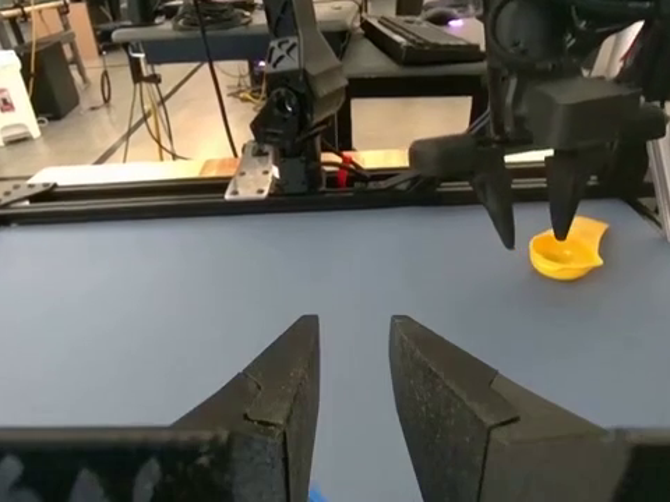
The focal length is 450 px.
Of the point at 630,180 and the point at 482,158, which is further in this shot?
the point at 630,180

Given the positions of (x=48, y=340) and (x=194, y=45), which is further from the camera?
(x=194, y=45)

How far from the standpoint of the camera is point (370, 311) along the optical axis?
1.228ft

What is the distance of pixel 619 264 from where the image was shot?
415 mm

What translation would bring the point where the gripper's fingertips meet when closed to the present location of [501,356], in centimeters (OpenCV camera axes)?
(11.4, 5.5, 21.8)

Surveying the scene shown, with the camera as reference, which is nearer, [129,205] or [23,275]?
[23,275]

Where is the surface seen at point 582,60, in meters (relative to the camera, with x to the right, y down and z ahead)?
(0.165, -0.128, 0.310)

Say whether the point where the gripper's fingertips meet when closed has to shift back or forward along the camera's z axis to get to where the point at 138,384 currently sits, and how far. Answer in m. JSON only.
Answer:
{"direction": "forward", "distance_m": 0.204}

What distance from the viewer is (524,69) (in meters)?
0.32

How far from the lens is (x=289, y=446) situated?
6.1cm

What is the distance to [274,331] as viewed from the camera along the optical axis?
35.7 cm

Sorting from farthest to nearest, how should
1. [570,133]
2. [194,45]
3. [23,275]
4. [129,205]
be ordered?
[194,45], [129,205], [23,275], [570,133]

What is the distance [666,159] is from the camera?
0.46 m

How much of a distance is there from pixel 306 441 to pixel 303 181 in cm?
44.4

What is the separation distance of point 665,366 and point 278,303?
0.28 metres

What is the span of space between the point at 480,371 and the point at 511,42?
12.20 inches

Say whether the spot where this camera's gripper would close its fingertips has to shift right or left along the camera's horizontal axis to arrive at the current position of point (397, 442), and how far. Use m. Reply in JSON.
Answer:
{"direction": "right", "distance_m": 0.032}

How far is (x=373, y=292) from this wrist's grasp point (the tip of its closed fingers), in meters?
0.29

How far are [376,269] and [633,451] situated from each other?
38.7cm

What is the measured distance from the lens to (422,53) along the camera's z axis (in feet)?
2.76

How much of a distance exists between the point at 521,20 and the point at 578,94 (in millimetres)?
72

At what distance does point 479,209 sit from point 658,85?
0.665 ft

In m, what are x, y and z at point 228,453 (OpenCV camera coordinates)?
(-0.008, 0.016, 0.035)

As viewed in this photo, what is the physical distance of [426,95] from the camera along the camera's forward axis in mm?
859

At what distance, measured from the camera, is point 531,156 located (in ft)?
1.95

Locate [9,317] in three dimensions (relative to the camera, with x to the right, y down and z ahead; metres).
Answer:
(-0.286, 0.058, 0.379)

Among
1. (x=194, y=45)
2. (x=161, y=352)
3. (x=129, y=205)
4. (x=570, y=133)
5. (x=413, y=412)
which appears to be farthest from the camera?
(x=194, y=45)
